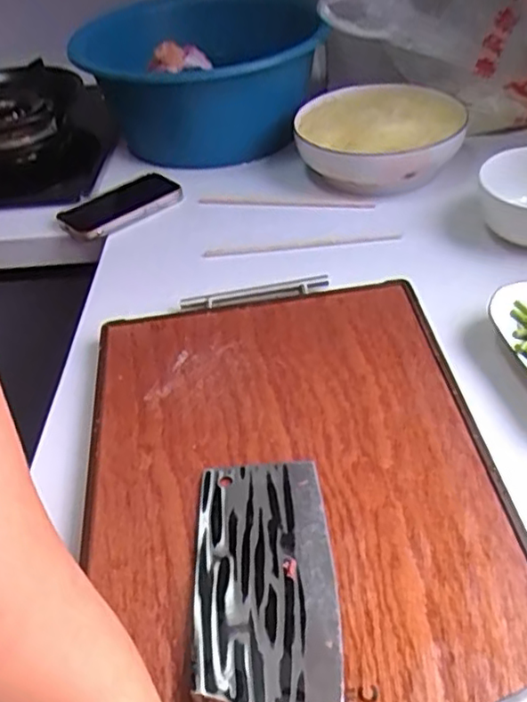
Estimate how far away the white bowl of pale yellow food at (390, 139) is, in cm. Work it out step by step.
Edges: (293, 132), (466, 132)
True span ≈ 21.2 cm
Apparent span = 466 - 293 = 173 px
Focal length ≈ 630 px
Depth = focal length × true span / apparent span = 630 × 21.2 / 173 = 77.2 cm
